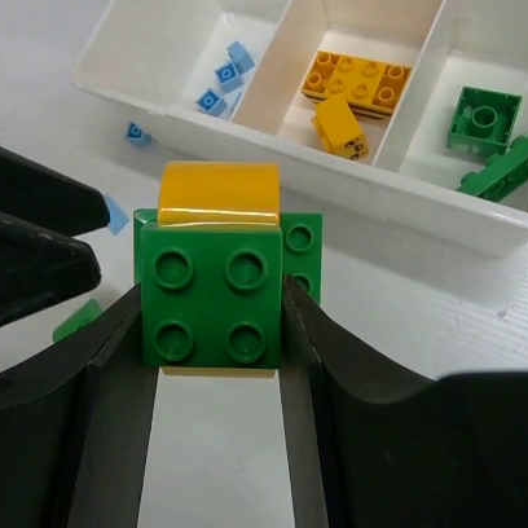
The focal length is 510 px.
width of the green lego @ [485, 114]? Answer in a sentence.
Answer:
That'd be about 3.2 cm.
Which is nearest the camera out of the yellow-orange lego brick @ [342, 136] and the blue square @ [229, 80]? Tell me briefly.
Answer:
Looks like the yellow-orange lego brick.
